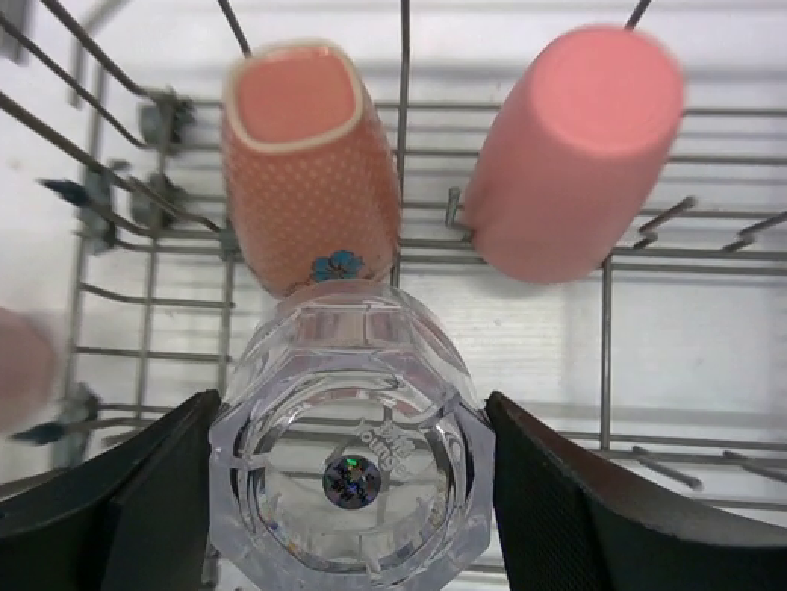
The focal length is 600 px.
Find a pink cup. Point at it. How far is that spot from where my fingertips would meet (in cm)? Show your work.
Where the fingertips would meet: pixel (349, 394), depth ≈ 14.9 cm
Pink cup: pixel (574, 155), depth ≈ 20.1 cm
Ahead = object depth - fingertip depth = 20.1 - 14.9 = 5.2 cm
Right of the fingertips ≈ 7.6 cm
Down from the fingertips ≈ -7.5 cm
Distance = √(ahead² + right² + down²) = √(5.2² + 7.6² + (-7.5)²) = 11.9 cm
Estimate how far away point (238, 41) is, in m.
0.35
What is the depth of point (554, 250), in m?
0.26
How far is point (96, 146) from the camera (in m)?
0.35
